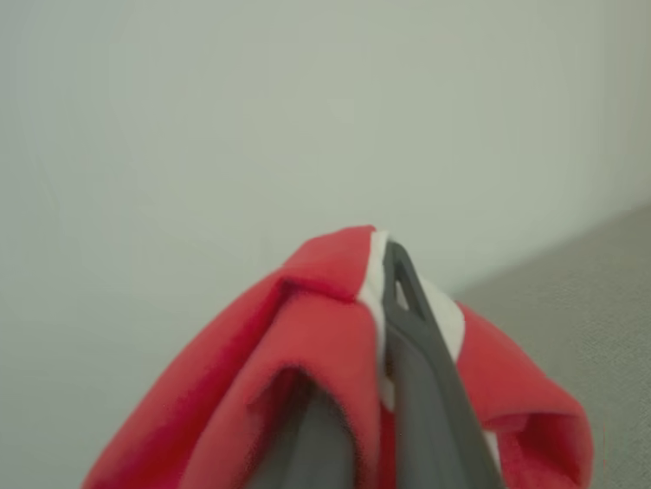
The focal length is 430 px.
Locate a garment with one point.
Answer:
[311, 313]

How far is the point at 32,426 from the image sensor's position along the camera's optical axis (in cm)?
47.4

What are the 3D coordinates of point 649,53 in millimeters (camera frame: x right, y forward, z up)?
(422, 518, 249)

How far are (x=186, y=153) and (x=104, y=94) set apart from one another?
78 mm

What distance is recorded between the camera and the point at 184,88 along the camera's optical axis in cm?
36.6

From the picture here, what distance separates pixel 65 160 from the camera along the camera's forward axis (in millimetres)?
364

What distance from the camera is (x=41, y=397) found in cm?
46.5

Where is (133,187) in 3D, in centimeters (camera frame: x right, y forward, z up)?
(-17.0, 39.3, 5.1)

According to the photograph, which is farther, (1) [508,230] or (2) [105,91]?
(1) [508,230]

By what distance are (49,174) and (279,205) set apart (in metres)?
0.200

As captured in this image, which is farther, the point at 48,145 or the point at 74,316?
the point at 74,316

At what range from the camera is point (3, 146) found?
0.343 metres

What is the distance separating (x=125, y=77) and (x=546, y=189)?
20.32 inches

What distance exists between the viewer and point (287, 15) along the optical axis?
36.3 centimetres

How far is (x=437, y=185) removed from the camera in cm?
50.7

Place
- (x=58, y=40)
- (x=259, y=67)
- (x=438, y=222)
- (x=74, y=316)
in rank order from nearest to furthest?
(x=58, y=40) → (x=259, y=67) → (x=74, y=316) → (x=438, y=222)

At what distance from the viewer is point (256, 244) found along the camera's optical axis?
1.524ft

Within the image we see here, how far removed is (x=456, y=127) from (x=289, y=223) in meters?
0.217
